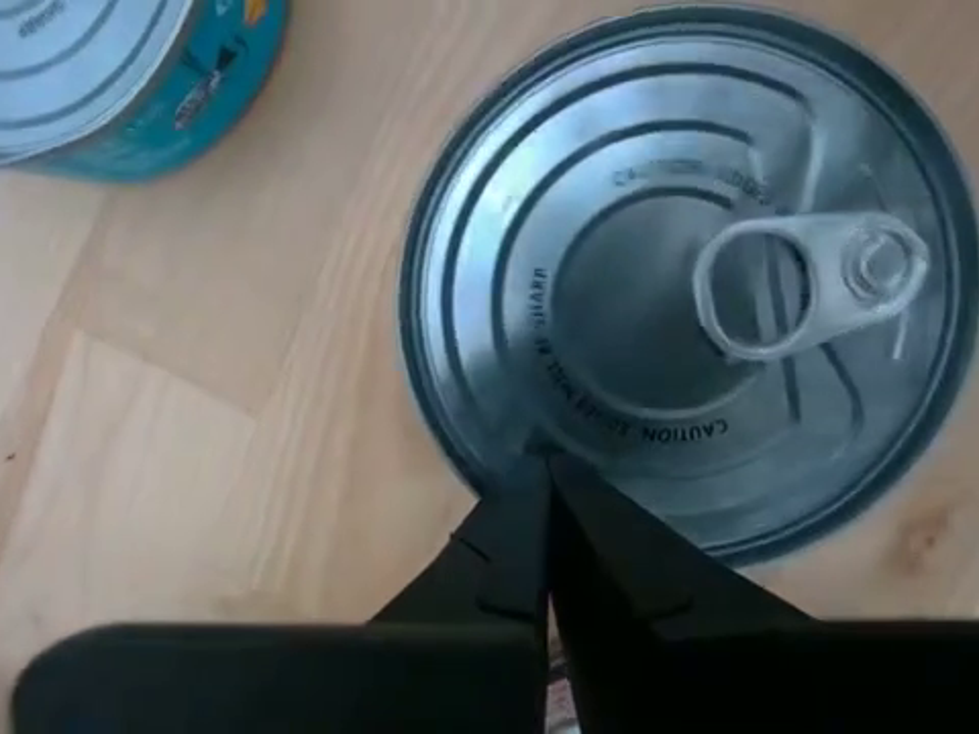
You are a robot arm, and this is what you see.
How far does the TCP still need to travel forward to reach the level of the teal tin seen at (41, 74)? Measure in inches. 0.8in
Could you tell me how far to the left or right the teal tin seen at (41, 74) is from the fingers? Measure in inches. left: 3.2in
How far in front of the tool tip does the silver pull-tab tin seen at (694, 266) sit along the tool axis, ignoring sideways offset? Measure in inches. 1.1in
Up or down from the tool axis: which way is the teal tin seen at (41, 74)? up
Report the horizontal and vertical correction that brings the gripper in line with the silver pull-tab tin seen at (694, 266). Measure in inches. right: 1.2in and up: 1.3in
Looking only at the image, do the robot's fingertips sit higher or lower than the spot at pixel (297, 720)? higher
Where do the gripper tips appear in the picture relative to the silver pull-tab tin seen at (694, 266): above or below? below
